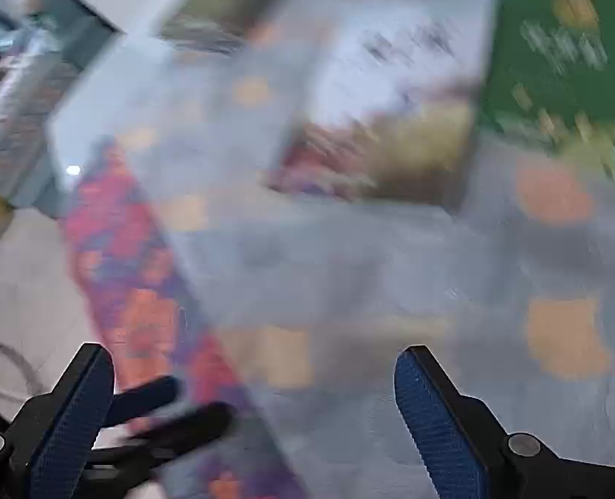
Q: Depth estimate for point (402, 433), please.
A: Roughly 24.6cm.
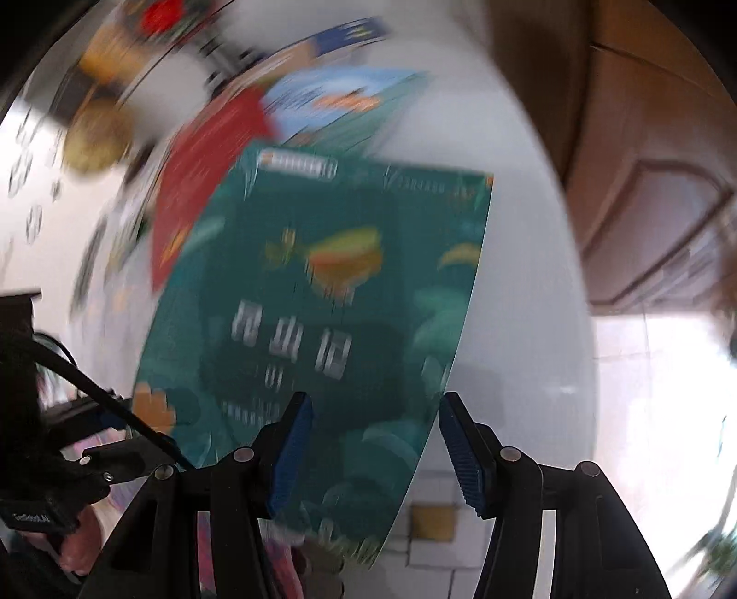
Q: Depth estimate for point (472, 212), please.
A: Roughly 13.1cm.
